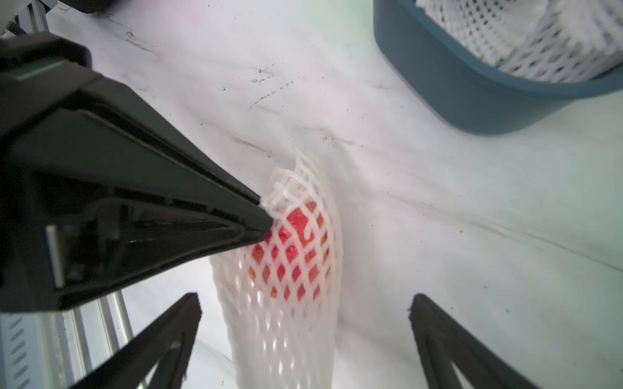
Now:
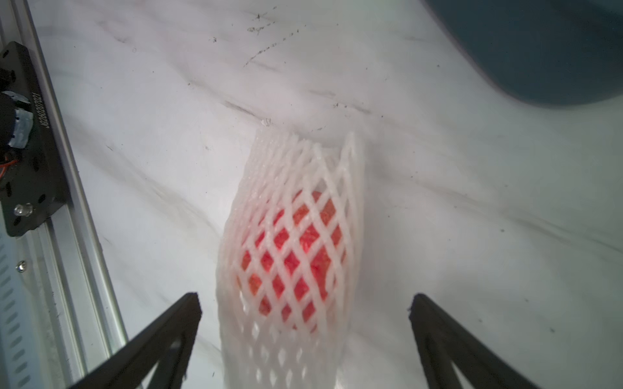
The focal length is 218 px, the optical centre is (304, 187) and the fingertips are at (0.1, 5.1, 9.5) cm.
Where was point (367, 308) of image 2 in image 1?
[361, 307]
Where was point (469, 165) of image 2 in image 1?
[431, 181]
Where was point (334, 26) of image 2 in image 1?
[320, 78]
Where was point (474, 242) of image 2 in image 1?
[440, 242]
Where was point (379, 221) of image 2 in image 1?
[364, 229]
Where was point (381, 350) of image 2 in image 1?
[376, 344]
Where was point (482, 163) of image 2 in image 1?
[441, 179]
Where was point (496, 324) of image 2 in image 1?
[465, 310]
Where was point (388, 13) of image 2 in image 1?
[361, 68]
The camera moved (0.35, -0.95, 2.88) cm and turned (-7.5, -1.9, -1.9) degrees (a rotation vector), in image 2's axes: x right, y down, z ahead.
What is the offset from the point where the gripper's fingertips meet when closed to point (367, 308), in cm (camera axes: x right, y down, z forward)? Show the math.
Match in image 1: (361, 307)
Lens distortion: small
Without the rotation = (361, 307) rotated by (7.5, 1.9, 1.9) degrees = (362, 275)
Parallax in y = 275 - 308 = -33 px
Pixels from centre = 275 - 187 = 88 px
Depth = (focal length * move down - pixels from centre * move ahead) / parallax = (218 * (-0.95) - 88 * 2.88) / (-33) = (-207.1 - 253.44) / (-33) = -460.54 / (-33) = 14.0 cm
Right of the camera ≈ 4.0 cm
Down from the camera ≈ 7.4 cm
Offset = (right, down, depth) - fingertips = (4.0, 7.4, 14.0) - (0.1, 5.1, 9.5) = (3.9, 2.3, 4.5) cm
Would closing now pinch that exact spot? no
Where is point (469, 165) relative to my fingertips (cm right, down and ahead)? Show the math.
Match in image 1: (431, 181)
Lens distortion: small
Without the rotation = (431, 181) rotated by (7.5, 1.9, 1.9) degrees = (443, 156)
Parallax in x = 443 - 469 = -26 px
Pixels from centre = 443 - 304 = 139 px
Depth = (focal length * move right - pixels from centre * move ahead) / parallax = (218 * 0.35 - 139 * 2.88) / (-26) = (76.3 - 400.32) / (-26) = -324.02 / (-26) = 12.5 cm
Right of the camera ≈ 9.4 cm
Down from the camera ≈ -1.1 cm
Offset = (right, down, depth) - fingertips = (9.4, -1.1, 12.5) - (0.1, 5.1, 9.5) = (9.3, -6.2, 3.0) cm
Would closing now pinch that exact spot? no
